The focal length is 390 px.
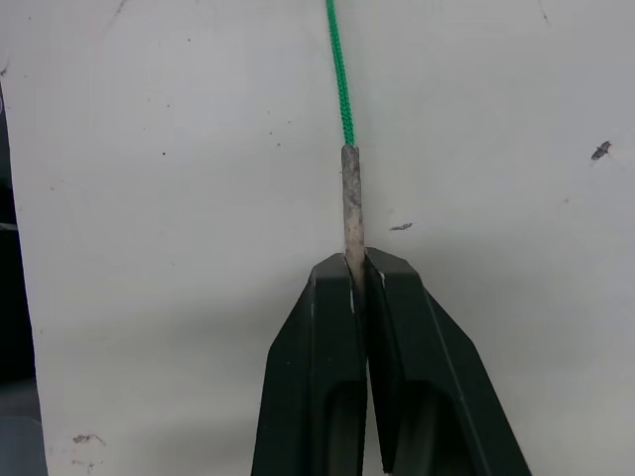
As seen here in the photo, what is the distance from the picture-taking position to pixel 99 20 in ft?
0.398

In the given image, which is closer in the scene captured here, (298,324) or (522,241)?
(298,324)

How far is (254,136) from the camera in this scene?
0.110 metres

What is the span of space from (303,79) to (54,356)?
102mm

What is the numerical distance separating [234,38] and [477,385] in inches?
4.41

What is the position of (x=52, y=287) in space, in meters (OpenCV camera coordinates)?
(-0.073, 0.014, 0.105)

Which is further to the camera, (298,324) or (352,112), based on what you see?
(352,112)

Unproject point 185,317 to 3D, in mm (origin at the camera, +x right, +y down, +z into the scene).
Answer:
(-35, 22, 102)

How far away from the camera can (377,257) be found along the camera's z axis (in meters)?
0.092

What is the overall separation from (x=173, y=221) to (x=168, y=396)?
46mm

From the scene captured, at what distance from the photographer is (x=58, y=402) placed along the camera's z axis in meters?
0.100

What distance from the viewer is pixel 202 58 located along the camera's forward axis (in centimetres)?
11.6

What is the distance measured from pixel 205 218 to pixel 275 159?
0.025 m

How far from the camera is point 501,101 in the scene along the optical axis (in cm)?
11.0

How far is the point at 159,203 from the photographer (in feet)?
0.355

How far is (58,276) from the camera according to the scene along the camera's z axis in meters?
0.106

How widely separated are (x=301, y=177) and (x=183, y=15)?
6.6 cm

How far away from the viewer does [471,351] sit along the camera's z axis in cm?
6.5

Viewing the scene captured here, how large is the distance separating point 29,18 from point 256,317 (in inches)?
4.73

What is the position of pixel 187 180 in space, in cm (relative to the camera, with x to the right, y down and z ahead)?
(-3.7, -1.5, 10.9)

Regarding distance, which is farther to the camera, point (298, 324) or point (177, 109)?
point (177, 109)
